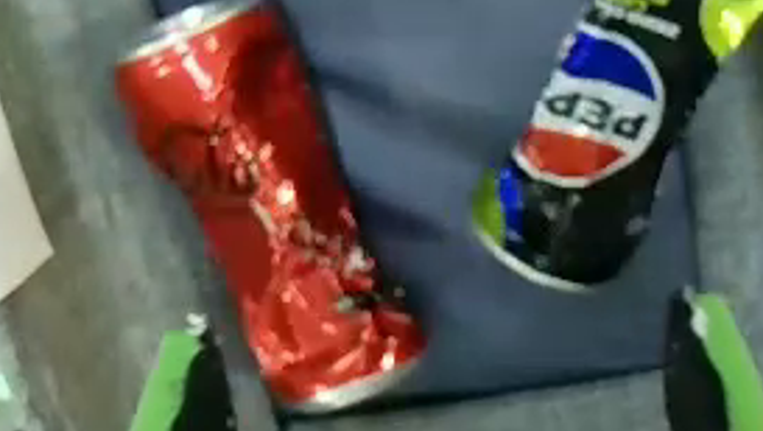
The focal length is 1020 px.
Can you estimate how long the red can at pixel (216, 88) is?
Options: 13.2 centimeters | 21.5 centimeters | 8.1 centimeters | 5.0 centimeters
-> 13.2 centimeters
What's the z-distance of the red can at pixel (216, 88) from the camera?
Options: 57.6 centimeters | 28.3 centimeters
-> 28.3 centimeters
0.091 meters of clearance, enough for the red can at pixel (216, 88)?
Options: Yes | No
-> Yes
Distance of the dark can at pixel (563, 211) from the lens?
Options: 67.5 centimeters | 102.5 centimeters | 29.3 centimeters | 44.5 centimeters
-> 29.3 centimeters
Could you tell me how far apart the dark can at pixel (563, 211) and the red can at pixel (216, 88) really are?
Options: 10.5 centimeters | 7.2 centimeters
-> 10.5 centimeters
